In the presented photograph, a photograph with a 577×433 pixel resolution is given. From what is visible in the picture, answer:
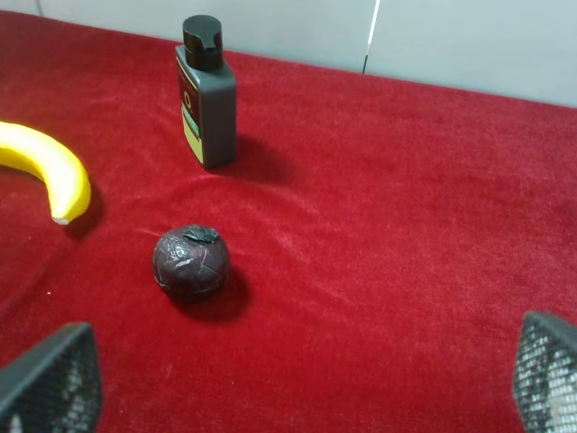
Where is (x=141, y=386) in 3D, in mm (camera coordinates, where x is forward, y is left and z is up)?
(379, 100, -115)

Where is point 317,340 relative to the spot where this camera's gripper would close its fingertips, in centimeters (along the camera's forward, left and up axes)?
(29.1, -1.8, -6.0)

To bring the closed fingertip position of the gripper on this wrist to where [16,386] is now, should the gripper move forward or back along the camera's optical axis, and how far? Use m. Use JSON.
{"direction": "back", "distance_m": 0.032}

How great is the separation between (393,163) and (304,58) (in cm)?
20.2

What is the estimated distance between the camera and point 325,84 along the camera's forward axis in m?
0.63

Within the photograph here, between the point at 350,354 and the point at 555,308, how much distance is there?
0.586 ft

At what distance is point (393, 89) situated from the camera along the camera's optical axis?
2.072ft

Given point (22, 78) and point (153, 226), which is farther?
point (22, 78)

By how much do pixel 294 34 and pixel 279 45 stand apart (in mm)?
23

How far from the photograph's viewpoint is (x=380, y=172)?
53.8 centimetres

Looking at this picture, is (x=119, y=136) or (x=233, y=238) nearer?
(x=233, y=238)

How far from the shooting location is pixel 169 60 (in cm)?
64.1

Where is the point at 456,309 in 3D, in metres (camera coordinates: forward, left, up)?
(0.437, -0.136, -0.072)

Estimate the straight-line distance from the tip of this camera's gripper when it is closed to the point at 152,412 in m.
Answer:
0.28

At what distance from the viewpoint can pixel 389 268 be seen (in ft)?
1.51

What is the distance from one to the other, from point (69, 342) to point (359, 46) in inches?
23.45

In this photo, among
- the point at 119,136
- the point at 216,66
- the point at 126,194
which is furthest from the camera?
the point at 119,136

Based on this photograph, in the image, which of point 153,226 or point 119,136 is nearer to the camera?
point 153,226

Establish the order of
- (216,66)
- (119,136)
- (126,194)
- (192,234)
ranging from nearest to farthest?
(192,234) → (216,66) → (126,194) → (119,136)

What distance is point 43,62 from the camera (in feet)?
2.04

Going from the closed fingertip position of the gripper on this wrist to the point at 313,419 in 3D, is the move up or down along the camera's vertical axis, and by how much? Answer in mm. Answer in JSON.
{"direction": "down", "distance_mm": 105}

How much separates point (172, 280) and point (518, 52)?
0.47 m

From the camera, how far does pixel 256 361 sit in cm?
39.6

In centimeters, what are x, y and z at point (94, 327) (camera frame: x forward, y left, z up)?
(40.7, 14.3, -7.9)

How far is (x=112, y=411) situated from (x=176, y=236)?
0.414ft

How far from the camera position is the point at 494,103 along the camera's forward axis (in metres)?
0.63

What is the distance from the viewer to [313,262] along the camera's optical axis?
458 mm
